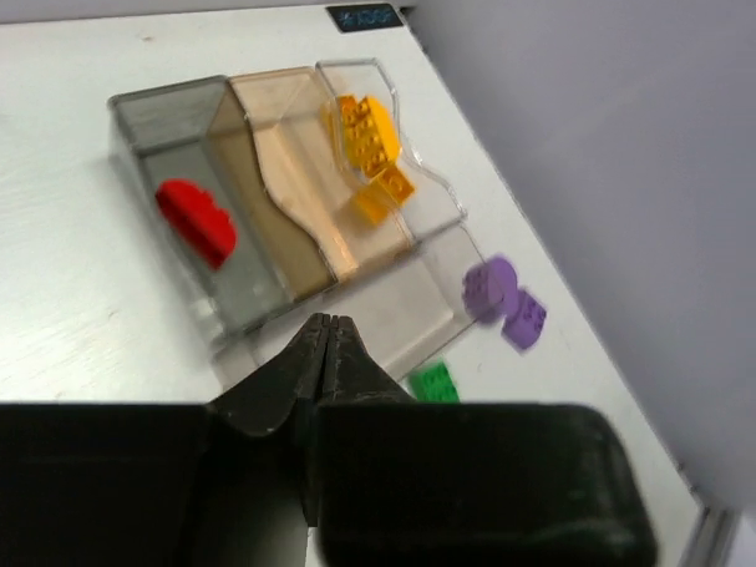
### In a mirror-image copy of this photo, is the red lego seen at <189, 208> to the right or left of the green lego seen at <430, 385>?
Right

### If you sort the red lego seen at <189, 208> and the green lego seen at <430, 385> by x ascending, which is at index 0, the red lego seen at <189, 208> or the green lego seen at <430, 385>?
The red lego

